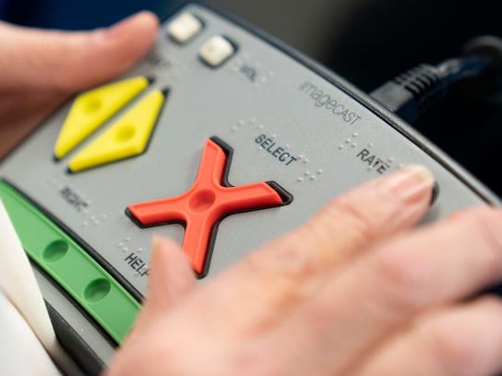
Prompt: What's the depth of the cable connector at column 470, row 67 in this frame in millimeters?
Response: ~519mm

Prompt: what is distance of the red x-shaped button at column 207, row 204 to the camera
[millimeters]
Response: ~448mm

Prompt: Measure how far the red x-shaped button at column 207, row 204 and the cable connector at column 470, row 67 are from each other. [millimeters]
Response: ~136mm

Prompt: Estimate how far from the lens the handheld voting controller at column 200, row 173 is. [millimeters]
Response: ~456mm

Prompt: Can the hand, opened 24mm, get around the red x-shaped button at column 207, row 204? True or false?
Response: false

Prompt: At what distance from the camera does the green button at column 71, row 265 appear in millimeters?
Response: ~458mm

